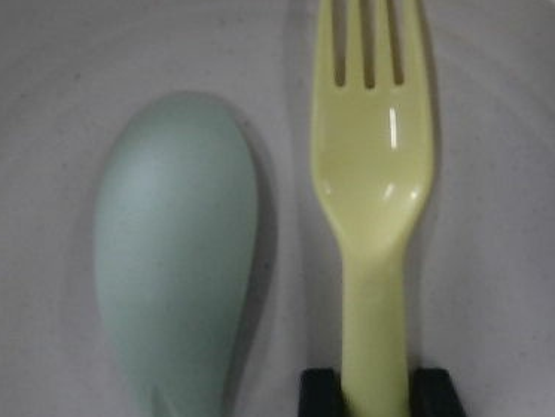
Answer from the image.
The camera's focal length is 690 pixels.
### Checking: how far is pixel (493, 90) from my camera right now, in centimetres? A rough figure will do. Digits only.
14

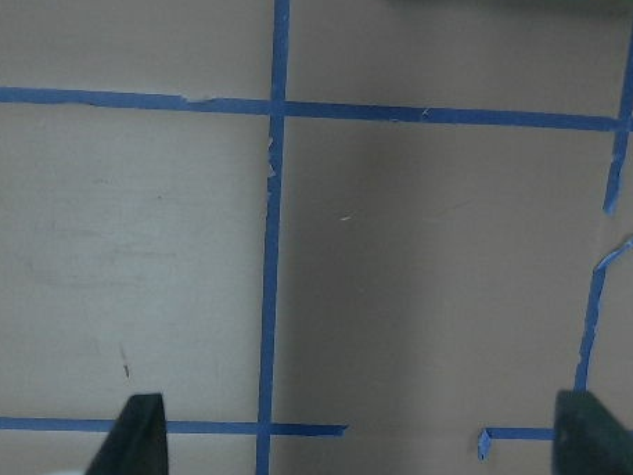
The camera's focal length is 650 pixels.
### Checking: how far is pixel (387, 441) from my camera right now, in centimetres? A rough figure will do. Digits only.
49

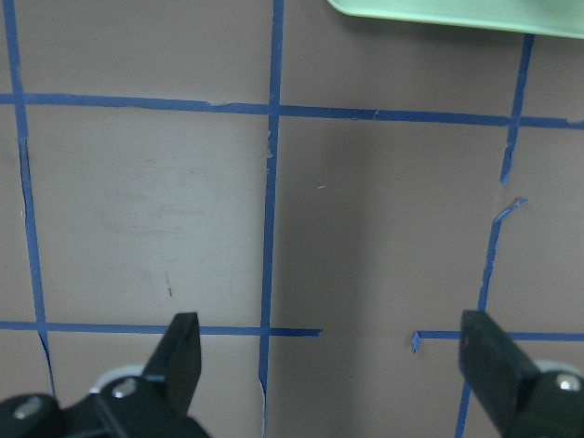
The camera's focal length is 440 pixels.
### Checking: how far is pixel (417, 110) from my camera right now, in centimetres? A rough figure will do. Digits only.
42

